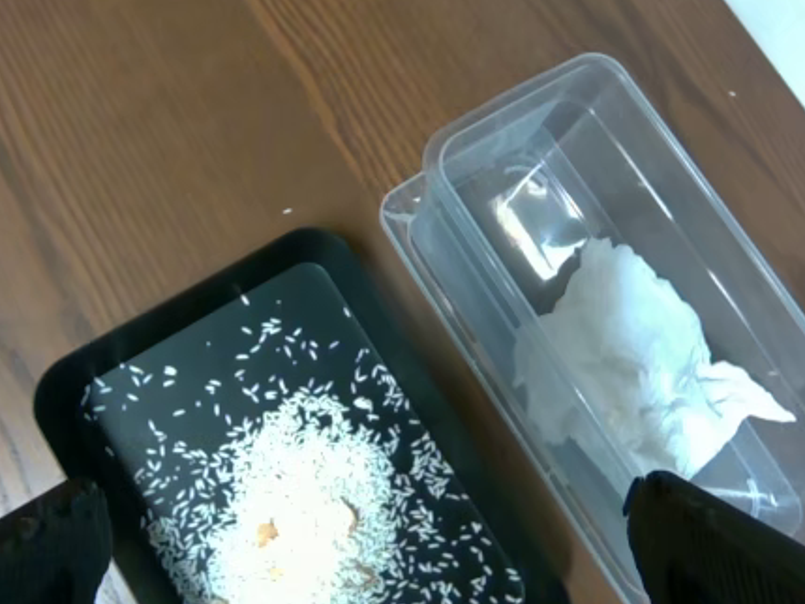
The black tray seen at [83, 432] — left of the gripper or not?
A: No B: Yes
B
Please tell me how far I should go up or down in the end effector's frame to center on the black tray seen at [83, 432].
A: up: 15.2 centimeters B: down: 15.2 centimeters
B
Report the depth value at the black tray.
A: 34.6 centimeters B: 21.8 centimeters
A
